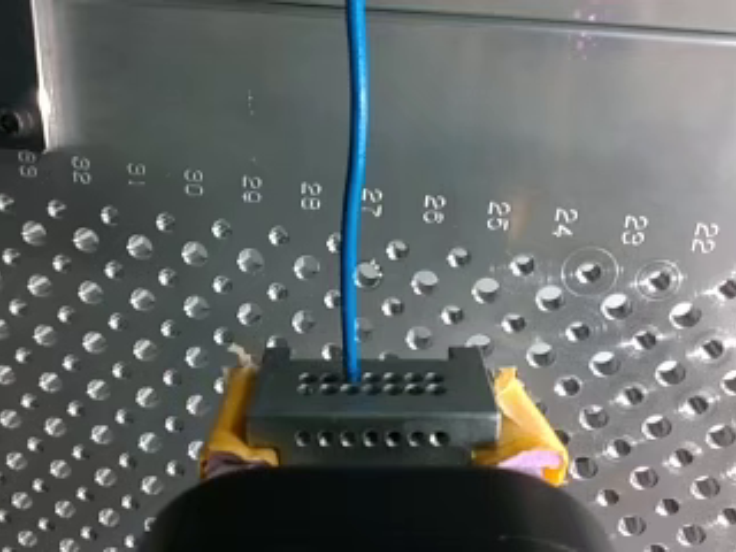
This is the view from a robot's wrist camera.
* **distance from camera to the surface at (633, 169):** 20 centimetres
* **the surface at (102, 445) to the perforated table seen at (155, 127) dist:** 13 centimetres
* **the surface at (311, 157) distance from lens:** 22 centimetres
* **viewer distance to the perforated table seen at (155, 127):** 23 centimetres
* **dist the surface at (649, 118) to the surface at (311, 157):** 10 centimetres
